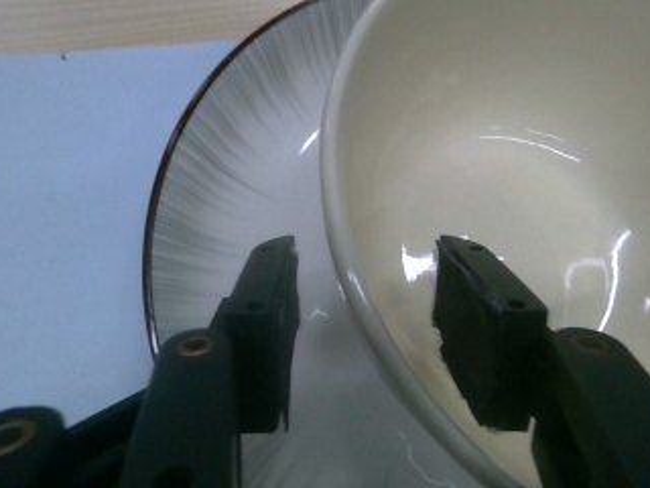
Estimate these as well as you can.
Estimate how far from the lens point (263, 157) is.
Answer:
The distance from the camera to point (263, 157) is 13.2cm.
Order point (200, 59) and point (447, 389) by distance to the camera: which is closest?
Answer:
Of point (200, 59) and point (447, 389), the shallower in depth is point (447, 389).
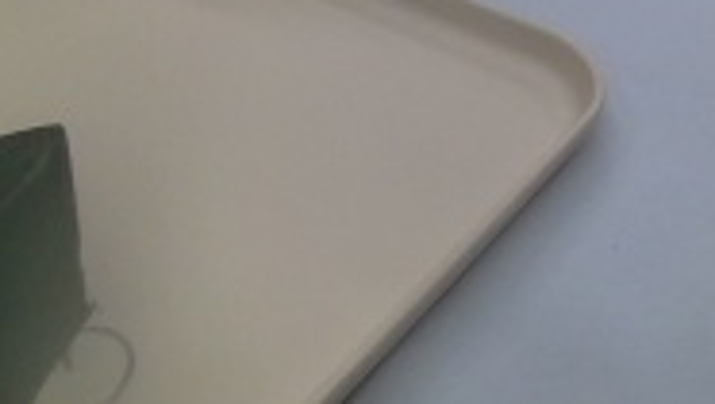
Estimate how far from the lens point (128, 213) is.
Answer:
The distance from the camera to point (128, 213) is 22.5cm.
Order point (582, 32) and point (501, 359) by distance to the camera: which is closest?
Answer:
Of point (582, 32) and point (501, 359), the shallower in depth is point (501, 359).
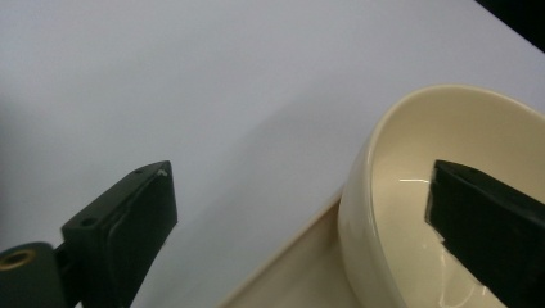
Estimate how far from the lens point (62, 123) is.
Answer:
The distance from the camera to point (62, 123) is 13.9cm.
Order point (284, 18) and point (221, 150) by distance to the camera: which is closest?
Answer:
Of point (284, 18) and point (221, 150), the shallower in depth is point (221, 150).
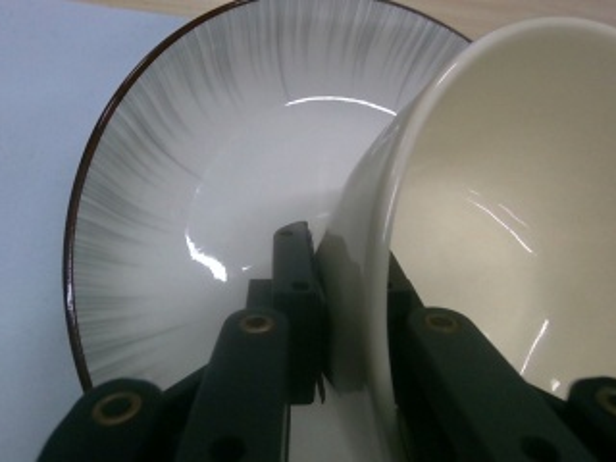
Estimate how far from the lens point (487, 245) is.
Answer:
The distance from the camera to point (487, 245) is 13.0cm.
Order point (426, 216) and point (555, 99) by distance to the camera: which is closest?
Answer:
Of point (426, 216) and point (555, 99), the shallower in depth is point (555, 99).
